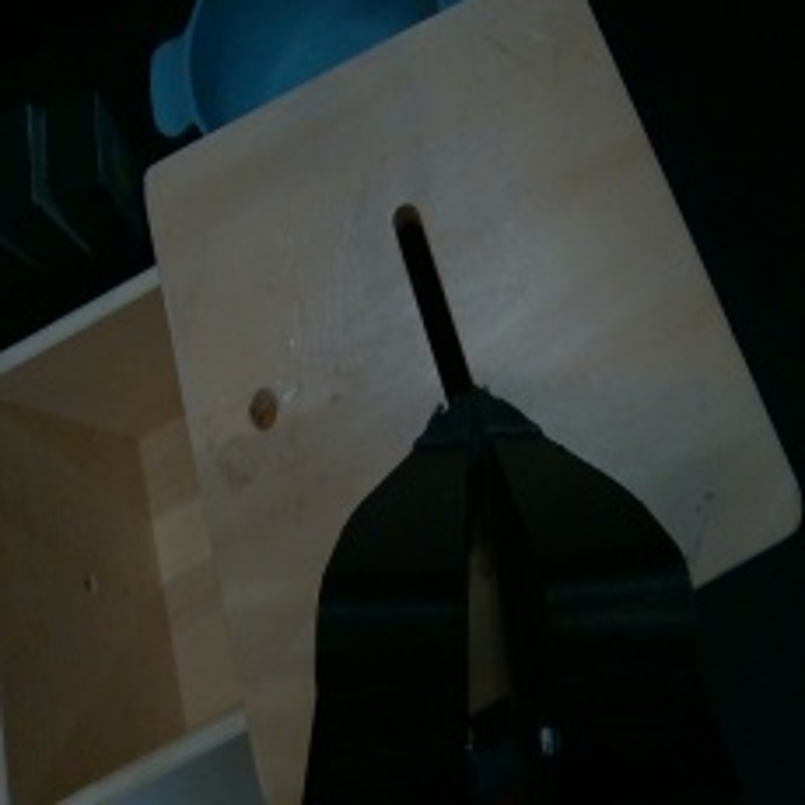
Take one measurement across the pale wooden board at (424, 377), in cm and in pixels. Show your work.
True span ≈ 14.5 cm
Opposite edges: (199, 478), (695, 258)
Span in the image = sqrt((695 - 199)^2 + (478 - 258)^2) = 543 px
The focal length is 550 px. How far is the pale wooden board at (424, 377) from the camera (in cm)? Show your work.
Distance = focal length * true span / span in the image = 550 * 14.5 / 543 = 14.7 cm
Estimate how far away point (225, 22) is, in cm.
27.0
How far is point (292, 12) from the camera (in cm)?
28.6
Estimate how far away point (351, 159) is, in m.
0.167
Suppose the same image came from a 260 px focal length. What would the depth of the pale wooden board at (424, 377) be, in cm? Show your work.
Distance = focal length * true span / span in the image = 260 * 14.5 / 543 = 6.9 cm
